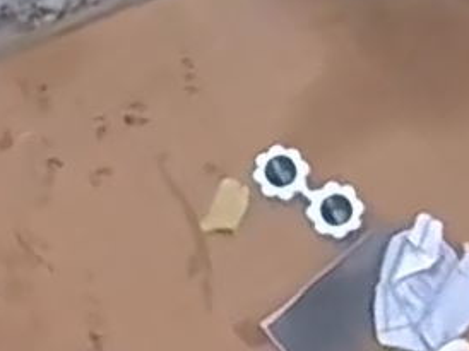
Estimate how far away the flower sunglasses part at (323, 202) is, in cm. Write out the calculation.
Edges: (255, 156), (360, 227)
True size ≈ 2.8 cm
Size in pixels = √((360 − 255)² + (227 − 156)²) = 127 px
Focal length ≈ 1030 px
Depth = focal length × true size / size in pixels = 1030 × 2.8 / 127 = 22.7 cm
